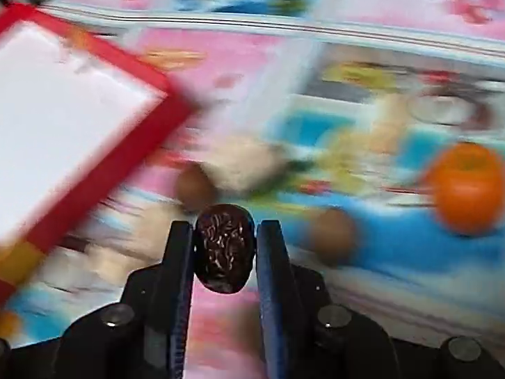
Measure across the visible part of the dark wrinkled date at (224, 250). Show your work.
Physical size ≈ 2.6 cm
Edge pixels: (224, 204), (224, 293)
Size in pixels = 293 - 204 = 89 px
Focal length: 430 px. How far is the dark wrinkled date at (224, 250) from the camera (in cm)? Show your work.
Distance from the camera = focal length × physical size / size in pixels = 430 × 2.6 / 89 = 12.6 cm
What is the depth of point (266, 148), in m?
0.178
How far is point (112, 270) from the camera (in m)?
0.162
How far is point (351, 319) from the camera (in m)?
0.076
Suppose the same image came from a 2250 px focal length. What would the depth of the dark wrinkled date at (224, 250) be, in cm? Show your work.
Distance from the camera = focal length × physical size / size in pixels = 2250 × 2.6 / 89 = 65.7 cm
